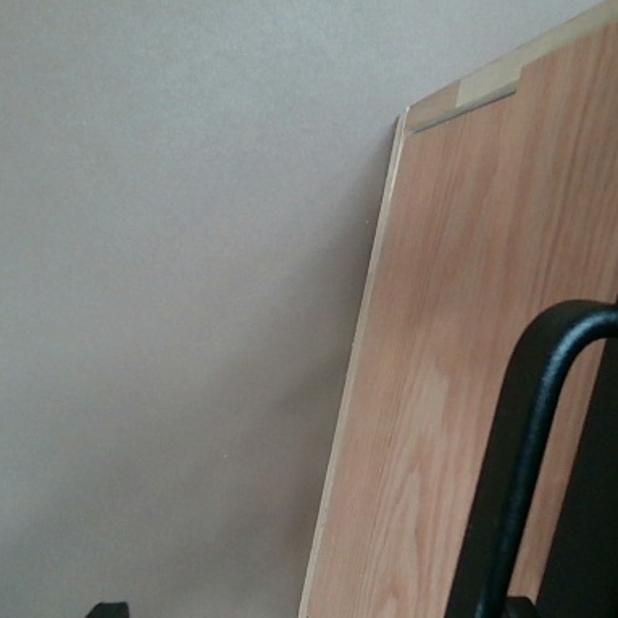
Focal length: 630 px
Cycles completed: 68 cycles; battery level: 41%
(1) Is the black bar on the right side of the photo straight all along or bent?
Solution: The black bar is bent, with a rounded curve near its top.
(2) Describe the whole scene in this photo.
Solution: A tilted panel with a wood-grain surface stands against a plain grey background that has soft shadows on it. A curved black bar is in front of the panel on the right, and a small dark object pokes in at the bottom edge on the left.
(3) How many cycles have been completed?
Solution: 68 cycles have been completed.
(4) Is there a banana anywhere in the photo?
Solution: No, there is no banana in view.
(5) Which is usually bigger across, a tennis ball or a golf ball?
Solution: A tennis ball
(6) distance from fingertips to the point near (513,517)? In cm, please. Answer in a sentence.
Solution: That's about 5.9 centimetres.
